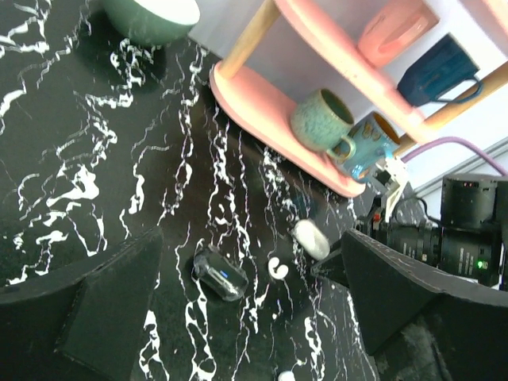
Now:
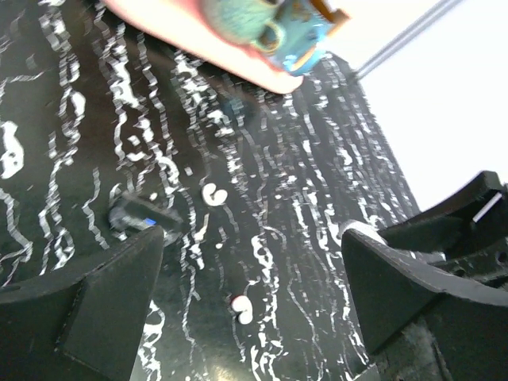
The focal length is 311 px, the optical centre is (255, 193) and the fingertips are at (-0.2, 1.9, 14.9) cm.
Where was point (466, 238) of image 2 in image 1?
out of view
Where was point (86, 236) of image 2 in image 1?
[171, 274]
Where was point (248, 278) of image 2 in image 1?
[296, 356]
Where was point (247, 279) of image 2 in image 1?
[295, 358]
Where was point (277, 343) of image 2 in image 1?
out of view
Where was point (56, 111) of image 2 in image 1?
[174, 174]
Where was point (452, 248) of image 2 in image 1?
out of view
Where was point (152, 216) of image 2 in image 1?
[226, 270]
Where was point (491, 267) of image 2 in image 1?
out of view
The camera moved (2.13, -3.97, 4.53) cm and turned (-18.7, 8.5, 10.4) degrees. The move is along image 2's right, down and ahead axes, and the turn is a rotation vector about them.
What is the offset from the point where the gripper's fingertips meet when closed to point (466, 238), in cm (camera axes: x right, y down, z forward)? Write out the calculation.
Same point in image 1: out of view, so can't triangulate
Estimated depth ≈ 26.6 cm
Right of the camera ≈ 18.4 cm
Down from the camera ≈ 3.9 cm
From the fingertips = (right, down, depth) - fingertips = (18.4, 3.9, 26.6) - (-0.2, 1.9, 14.9) = (18.6, 2.0, 11.7) cm
Between the fingers? no
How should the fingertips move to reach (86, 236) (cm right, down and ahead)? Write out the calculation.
Same point in image 1: (171, 274)
Lens distortion: small
Without the rotation = (171, 274) rotated by (18.7, -8.5, -10.4) degrees = (131, 191)
Shift in x = 131 - 86 = 45 px
Pixels from centre = 131 - 255 = -124 px
Depth = (focal length * move right - pixels from centre * move ahead) / shift = (311 * 2.13 - (-124) * 4.53) / 45 = (662.43 - (-561.72)) / 45 = 1224.15 / 45 = 27.2 cm
Right of the camera ≈ -15.0 cm
Down from the camera ≈ 3.8 cm
From the fingertips = (right, down, depth) - fingertips = (-15.0, 3.8, 27.2) - (-0.2, 1.9, 14.9) = (-14.8, 1.9, 12.3) cm
Between the fingers? no
